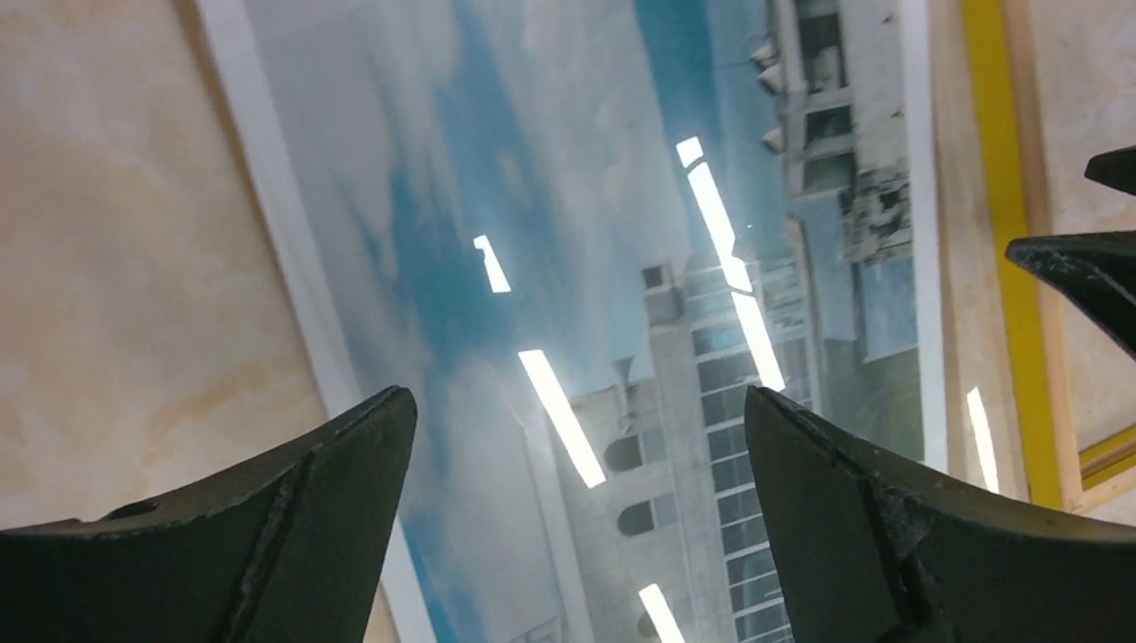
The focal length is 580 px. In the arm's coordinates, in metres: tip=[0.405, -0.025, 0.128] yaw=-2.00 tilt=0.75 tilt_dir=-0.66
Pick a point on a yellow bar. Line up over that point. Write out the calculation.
Yellow bar: pixel (1030, 367)
Where the gripper would land: (528, 332)
Error right in the picture ~ 0.280 m
Error up in the picture ~ -0.030 m
Picture right, in the arm's axes = (cos(yaw), sin(yaw)) = (cos(-2.00), sin(-2.00)) = (-0.416, -0.909)
Picture up, in the arm's axes = (-sin(yaw), cos(yaw)) = (0.909, -0.416)
Move = error right * picture right + error up * picture up = 0.280 * (-0.416, -0.909) + (-0.030) * (0.909, -0.416) = (-0.144, -0.242) m
New position = tip + move = (0.405, -0.025) + (-0.144, -0.242) = (0.261, -0.267) m
Length of the move = sqrt((-0.144)**2 + (-0.242)**2) = 0.282 m
Lined up already (within 0.02 m)? 0.282 >= 0.02, so no
